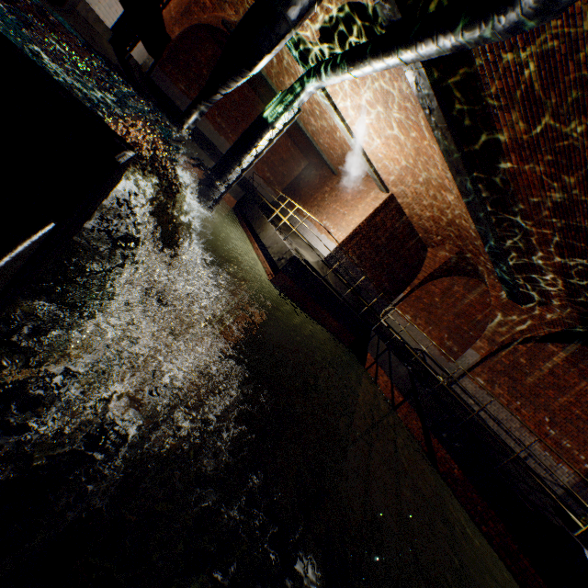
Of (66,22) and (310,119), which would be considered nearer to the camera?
(66,22)

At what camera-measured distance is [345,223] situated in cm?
1291

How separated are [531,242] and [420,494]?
24.0ft

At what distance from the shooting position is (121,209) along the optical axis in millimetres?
13609

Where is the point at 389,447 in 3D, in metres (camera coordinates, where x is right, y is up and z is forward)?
(3.00, -4.85, 9.27)

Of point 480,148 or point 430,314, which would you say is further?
point 430,314

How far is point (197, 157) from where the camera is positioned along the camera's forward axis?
16.1 m

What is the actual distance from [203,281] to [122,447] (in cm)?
867

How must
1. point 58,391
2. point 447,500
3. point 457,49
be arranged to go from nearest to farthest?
point 457,49, point 58,391, point 447,500

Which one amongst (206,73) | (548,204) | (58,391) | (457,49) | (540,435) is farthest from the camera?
(206,73)

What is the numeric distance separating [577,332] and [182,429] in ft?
39.9

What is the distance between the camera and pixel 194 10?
36.8 ft

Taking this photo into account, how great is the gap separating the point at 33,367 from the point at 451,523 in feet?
32.8

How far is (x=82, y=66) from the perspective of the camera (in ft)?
12.1

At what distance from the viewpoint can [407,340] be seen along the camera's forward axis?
1348 centimetres

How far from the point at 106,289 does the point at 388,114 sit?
1003 cm

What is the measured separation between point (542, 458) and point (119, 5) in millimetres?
15991

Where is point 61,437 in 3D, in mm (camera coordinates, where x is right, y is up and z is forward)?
(-1299, -802, 1640)

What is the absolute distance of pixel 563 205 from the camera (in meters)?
5.95

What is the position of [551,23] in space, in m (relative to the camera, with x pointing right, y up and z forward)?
(3.36, 3.53, 3.84)

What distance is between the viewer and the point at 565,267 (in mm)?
7387

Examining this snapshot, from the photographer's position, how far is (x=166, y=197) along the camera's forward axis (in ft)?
54.5

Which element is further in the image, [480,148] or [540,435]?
[540,435]
